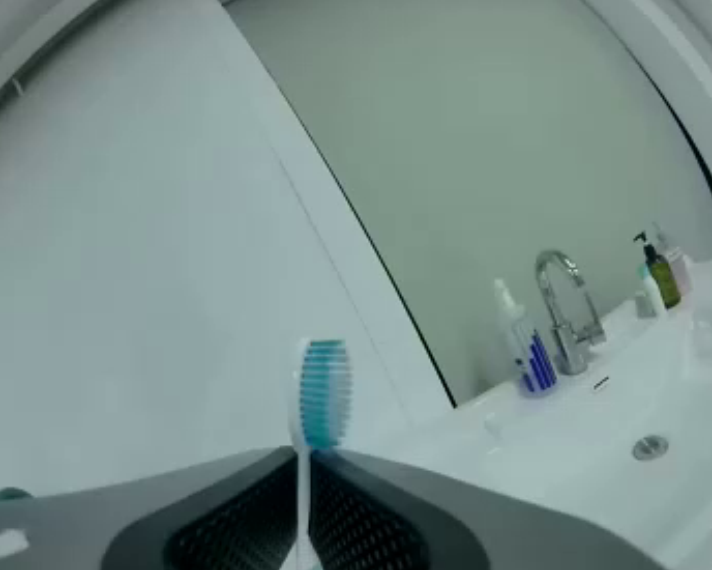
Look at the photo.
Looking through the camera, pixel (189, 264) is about 0.68 meters away.
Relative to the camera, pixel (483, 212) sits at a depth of 0.89 meters.
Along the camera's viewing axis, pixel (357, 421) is 0.63 meters out.
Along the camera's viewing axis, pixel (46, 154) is 0.74 meters out.
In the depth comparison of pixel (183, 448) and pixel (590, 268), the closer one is pixel (183, 448).
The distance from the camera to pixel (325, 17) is 0.99 meters.
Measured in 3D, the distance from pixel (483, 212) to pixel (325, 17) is 0.92 meters.
